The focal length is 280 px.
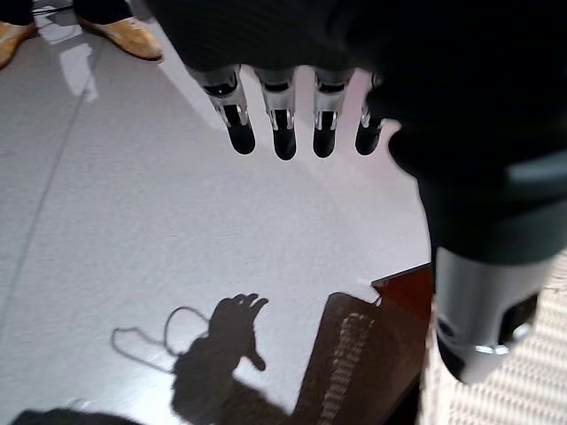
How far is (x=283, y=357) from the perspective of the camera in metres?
0.484

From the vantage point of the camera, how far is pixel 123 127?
0.631 m

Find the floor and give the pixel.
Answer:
(134,230)

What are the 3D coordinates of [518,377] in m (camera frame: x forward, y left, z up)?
(0.226, -0.190, -0.123)

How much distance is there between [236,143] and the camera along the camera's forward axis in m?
0.160

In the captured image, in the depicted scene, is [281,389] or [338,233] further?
[338,233]

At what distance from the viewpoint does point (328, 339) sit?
51.9 centimetres

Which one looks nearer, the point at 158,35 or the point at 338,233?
the point at 338,233

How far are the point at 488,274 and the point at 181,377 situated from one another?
48.0cm

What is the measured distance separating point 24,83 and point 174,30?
83.7cm

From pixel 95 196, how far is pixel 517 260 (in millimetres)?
638

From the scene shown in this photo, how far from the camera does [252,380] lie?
45.5cm

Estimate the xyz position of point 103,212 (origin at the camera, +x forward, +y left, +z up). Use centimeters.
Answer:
(52.3, 34.8, 3.0)

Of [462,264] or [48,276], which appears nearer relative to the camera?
[462,264]

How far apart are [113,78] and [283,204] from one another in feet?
1.759

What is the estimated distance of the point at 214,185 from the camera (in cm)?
61.4

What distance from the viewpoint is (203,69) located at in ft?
0.278

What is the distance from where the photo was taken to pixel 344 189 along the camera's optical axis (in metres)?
0.713
